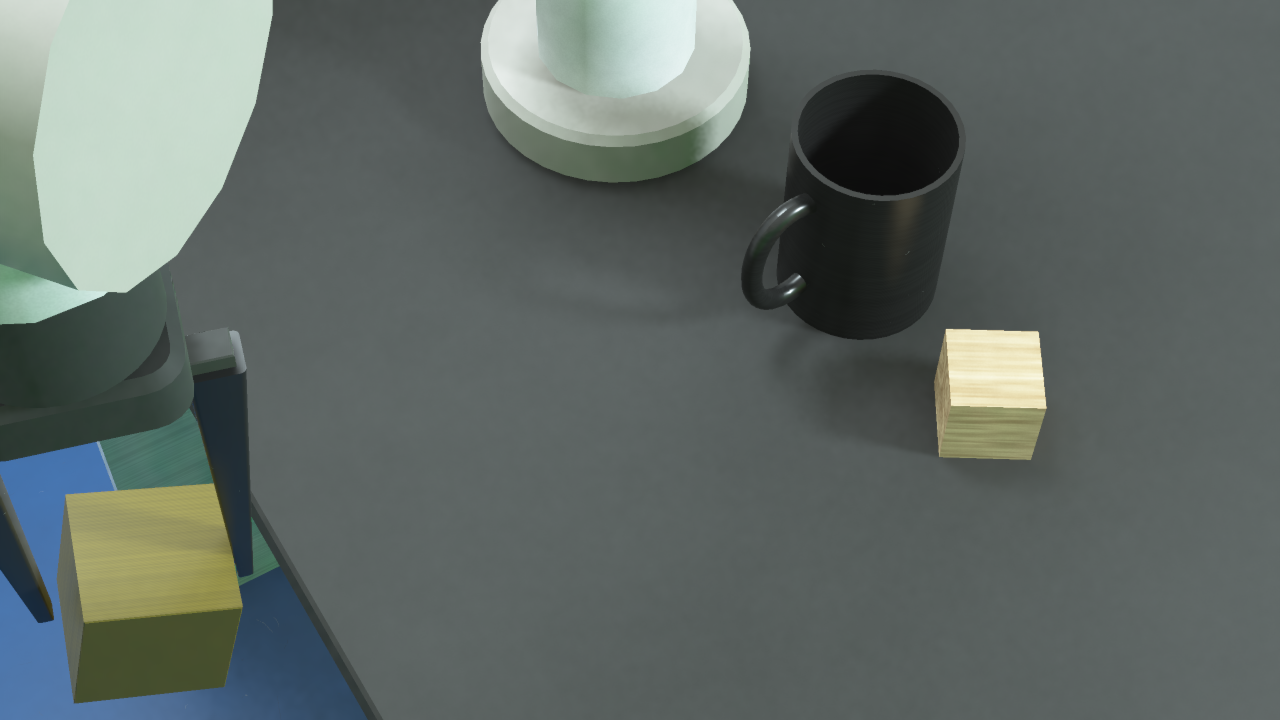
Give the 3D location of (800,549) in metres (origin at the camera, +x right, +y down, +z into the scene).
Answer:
(0.072, 0.085, 0.929)

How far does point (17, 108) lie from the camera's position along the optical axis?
1.419 feet

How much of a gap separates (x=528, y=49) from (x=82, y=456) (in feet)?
3.086

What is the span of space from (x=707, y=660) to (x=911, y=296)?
206 millimetres

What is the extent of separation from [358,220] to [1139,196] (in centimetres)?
39.6

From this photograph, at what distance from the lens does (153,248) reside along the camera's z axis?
1.644ft

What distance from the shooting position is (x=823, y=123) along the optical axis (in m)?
0.973

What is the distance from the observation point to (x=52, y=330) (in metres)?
0.542

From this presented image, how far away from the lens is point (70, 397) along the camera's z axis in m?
0.565

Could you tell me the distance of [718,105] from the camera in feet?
3.412

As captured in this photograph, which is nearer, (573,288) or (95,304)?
(95,304)

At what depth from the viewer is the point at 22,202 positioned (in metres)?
0.444

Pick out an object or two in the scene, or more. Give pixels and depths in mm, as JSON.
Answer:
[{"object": "cube", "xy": [146, 592], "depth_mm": 679}, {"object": "block", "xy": [989, 394], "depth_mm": 927}]

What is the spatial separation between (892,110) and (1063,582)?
23.4 cm

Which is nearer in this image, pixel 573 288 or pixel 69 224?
pixel 69 224

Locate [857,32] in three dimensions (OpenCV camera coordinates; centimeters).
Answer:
(11.7, -17.7, 111.6)

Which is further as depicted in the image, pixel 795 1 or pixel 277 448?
pixel 795 1

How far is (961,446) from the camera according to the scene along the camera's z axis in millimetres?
951
